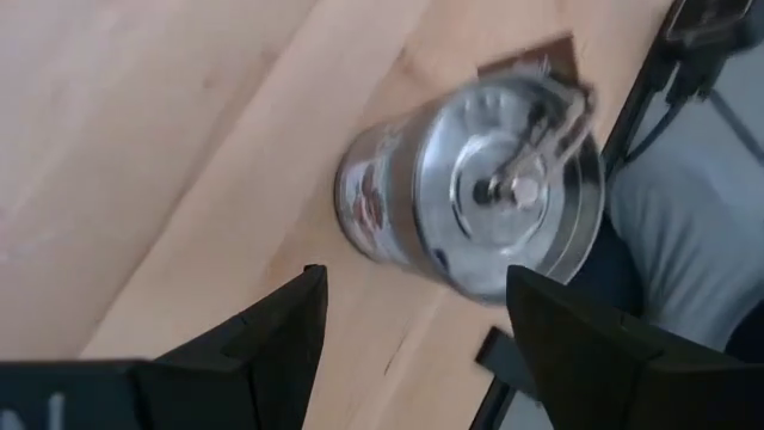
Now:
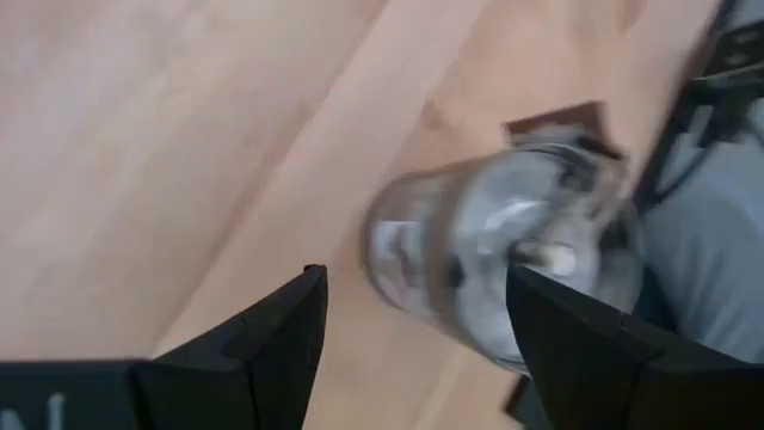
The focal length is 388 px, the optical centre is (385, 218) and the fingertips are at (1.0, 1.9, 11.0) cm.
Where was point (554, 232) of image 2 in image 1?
[521, 166]
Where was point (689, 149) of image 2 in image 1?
[657, 109]
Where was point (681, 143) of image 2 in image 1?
[649, 103]
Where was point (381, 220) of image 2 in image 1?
[352, 166]
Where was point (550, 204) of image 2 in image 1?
[519, 140]
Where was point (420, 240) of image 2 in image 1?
[386, 173]
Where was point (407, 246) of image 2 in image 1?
[376, 181]
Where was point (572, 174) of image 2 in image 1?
[542, 110]
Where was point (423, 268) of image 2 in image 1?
[387, 203]
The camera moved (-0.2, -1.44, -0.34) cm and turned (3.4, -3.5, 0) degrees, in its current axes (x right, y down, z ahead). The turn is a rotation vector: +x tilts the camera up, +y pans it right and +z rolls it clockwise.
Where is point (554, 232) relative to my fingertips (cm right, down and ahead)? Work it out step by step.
Same point in image 1: (521, 166)
Lens distortion: small
With the camera's turn undone = (521, 166) rotated by (-3.4, 3.5, 0) degrees = (547, 188)
Shift in y = 188 − 232 = -44 px
Pixels from centre = 188 − 218 = -30 px
Depth = (focal length × move down − pixels from centre × move ahead) ÷ shift = (388 × (-1.44) − (-30) × (-0.34)) ÷ (-44) = (-558.72 − 10.2) ÷ (-44) = -568.92 ÷ (-44) = 12.9 cm
Right of the camera = (x − centre x) × depth ÷ focal length = (554 − 385) × 12.9 ÷ 388 = 5.6 cm
Down from the camera = (y − centre y) × depth ÷ focal length = (232 − 218) × 12.9 ÷ 388 = 0.5 cm
From the fingertips = (right, down, depth) − fingertips = (5.6, 0.5, 12.9) − (1.0, 1.9, 11.0) = (4.6, -1.4, 1.9) cm
Between the fingers? no
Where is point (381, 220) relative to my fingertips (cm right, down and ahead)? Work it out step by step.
Same point in image 1: (352, 166)
Lens distortion: small
With the camera's turn undone = (352, 166) rotated by (-3.4, 3.5, 0) degrees = (376, 189)
Shift in y = 189 − 220 = -31 px
Pixels from centre = 189 − 218 = -29 px
Depth = (focal length × move down − pixels from centre × move ahead) ÷ shift = (388 × (-1.44) − (-29) × (-0.34)) ÷ (-31) = (-558.72 − 9.86) ÷ (-31) = -568.58 ÷ (-31) = 18.3 cm
Right of the camera = (x − centre x) × depth ÷ focal length = (381 − 385) × 18.3 ÷ 388 = -0.2 cm
Down from the camera = (y − centre y) × depth ÷ focal length = (220 − 218) × 18.3 ÷ 388 = 0.1 cm
From the fingertips = (right, down, depth) − fingertips = (-0.2, 0.1, 18.3) − (1.0, 1.9, 11.0) = (-1.2, -1.8, 7.3) cm
Between the fingers? no
